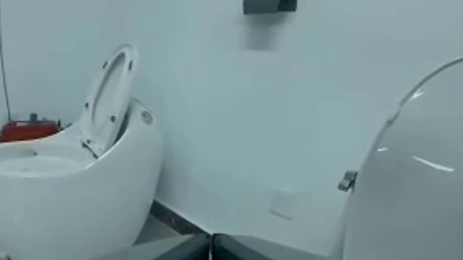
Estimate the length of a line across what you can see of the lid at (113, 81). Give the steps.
Physical size ~ 43.4 cm
Opposite edges: (90, 149), (127, 44)
Size in pixels = sqrt((127 - 90)**2 + (149 - 44)**2) = 111 px
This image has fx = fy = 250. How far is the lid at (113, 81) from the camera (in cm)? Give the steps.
Distance = focal length * physical size / size in pixels = 250 * 43.4 / 111 = 97.7 cm
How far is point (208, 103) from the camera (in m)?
1.084
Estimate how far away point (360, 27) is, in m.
0.699
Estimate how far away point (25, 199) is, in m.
0.618
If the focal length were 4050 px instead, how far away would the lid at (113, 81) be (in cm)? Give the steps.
Distance = focal length * physical size / size in pixels = 4050 * 43.4 / 111 = 1583.5 cm
